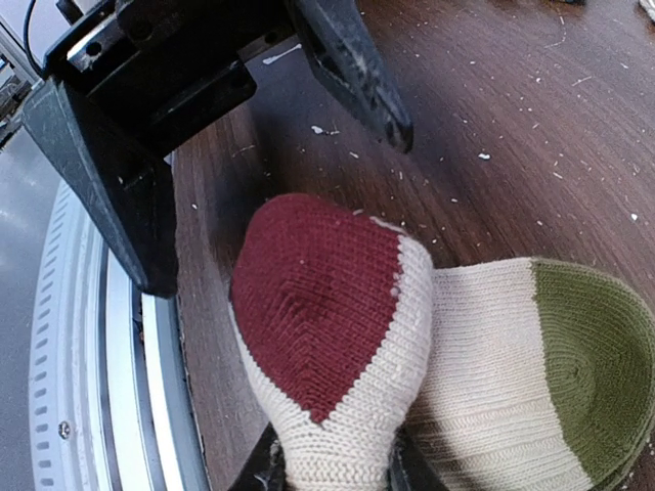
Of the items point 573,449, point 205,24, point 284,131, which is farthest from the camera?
point 284,131

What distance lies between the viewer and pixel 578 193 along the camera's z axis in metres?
0.118

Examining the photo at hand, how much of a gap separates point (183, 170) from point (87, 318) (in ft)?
0.353

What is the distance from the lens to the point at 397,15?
0.218 m

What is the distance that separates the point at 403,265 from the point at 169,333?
0.402 feet

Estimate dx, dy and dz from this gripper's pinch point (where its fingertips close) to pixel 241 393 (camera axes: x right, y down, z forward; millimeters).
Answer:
(-37, 3, 31)

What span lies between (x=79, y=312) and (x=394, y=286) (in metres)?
0.193

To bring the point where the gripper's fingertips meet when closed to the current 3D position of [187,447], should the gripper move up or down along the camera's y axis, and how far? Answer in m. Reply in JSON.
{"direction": "down", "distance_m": 0.030}

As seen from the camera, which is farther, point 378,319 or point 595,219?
point 595,219

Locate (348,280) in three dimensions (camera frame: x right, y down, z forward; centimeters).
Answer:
(0.4, 0.8, 7.7)

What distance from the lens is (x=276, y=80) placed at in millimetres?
214

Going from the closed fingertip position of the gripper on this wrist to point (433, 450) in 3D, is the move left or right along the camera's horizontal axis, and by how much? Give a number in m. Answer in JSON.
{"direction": "right", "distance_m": 0.025}

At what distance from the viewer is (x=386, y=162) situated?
15.4 centimetres

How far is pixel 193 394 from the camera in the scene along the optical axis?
0.127 m

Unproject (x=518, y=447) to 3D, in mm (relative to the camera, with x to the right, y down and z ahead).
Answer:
(51, 56, 75)

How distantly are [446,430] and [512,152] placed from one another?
117 millimetres

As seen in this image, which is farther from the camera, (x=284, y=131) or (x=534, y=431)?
(x=284, y=131)

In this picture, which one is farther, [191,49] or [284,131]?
[284,131]

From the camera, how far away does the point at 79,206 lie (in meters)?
0.223

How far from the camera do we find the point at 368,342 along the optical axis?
0.073m

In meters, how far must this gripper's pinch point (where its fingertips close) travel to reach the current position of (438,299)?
0.051

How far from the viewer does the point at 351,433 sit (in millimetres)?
64

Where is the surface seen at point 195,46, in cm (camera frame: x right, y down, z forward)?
(-5.0, -7.2, 10.7)

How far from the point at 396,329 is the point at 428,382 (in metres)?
0.030

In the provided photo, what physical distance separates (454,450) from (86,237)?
0.244m

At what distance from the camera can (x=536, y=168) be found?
0.130m

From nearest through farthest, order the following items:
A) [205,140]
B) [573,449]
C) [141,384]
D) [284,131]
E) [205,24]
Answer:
1. [573,449]
2. [205,24]
3. [141,384]
4. [284,131]
5. [205,140]
